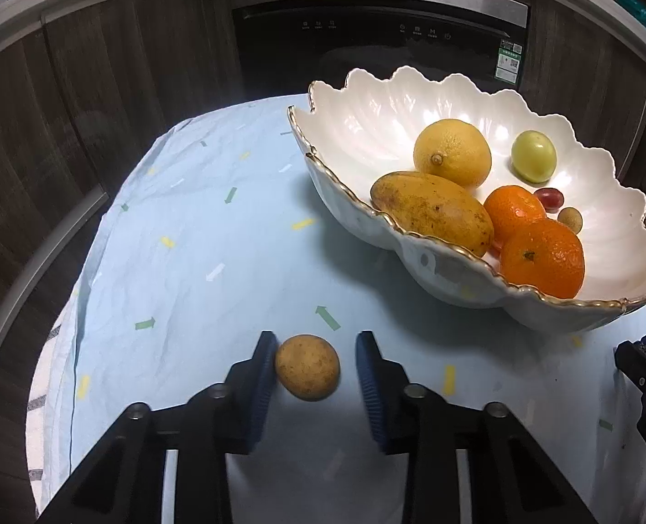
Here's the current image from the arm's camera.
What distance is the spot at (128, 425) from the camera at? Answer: The camera is 55 mm from the spot at (128, 425).
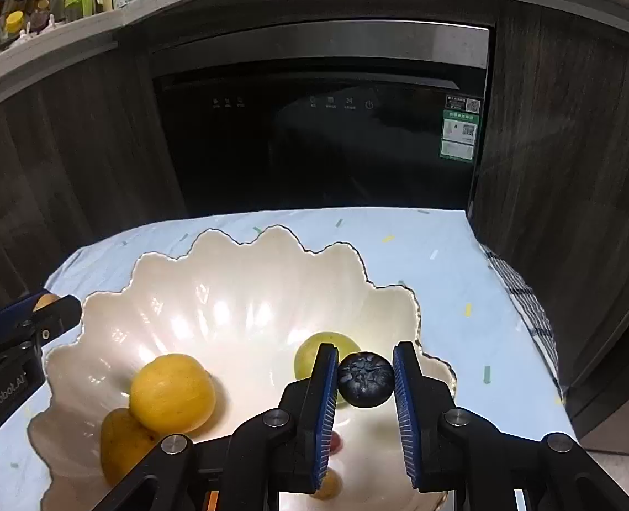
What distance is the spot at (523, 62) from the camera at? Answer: The camera is 278 mm from the spot at (523, 62).
